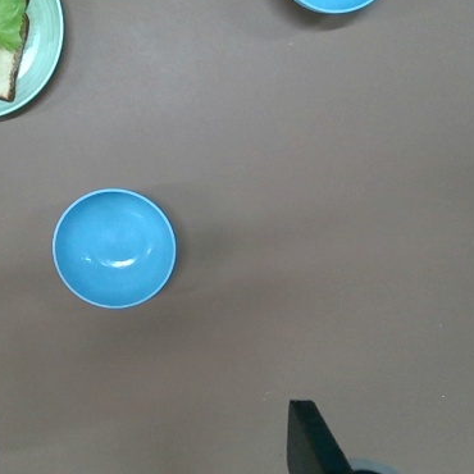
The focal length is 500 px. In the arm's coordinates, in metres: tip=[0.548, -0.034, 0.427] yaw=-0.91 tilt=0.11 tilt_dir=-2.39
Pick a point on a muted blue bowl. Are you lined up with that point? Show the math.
Muted blue bowl: at (114, 249)
Going straight down, the gripper lands at: (163, 203)
Offset right in the picture ≈ -0.059 m
Offset up in the picture ≈ -0.052 m
Picture right, in the arm's axes = (cos(yaw), sin(yaw)) = (cos(-0.91), sin(-0.91)) = (0.614, -0.790)
Picture up, in the arm's axes = (-sin(yaw), cos(yaw)) = (0.790, 0.614)
Move = offset right × picture right + offset up × picture up = -0.059 × (0.614, -0.790) + (-0.052) × (0.790, 0.614) = (-0.077, 0.015) m
Target = tip + move = (0.548, -0.034) + (-0.077, 0.015) = (0.471, -0.019) m
Length of the move = √((-0.077)² + 0.015²) = 0.078 m
Lined up (within 0.02 m)? 0.078 ≥ 0.02, so no
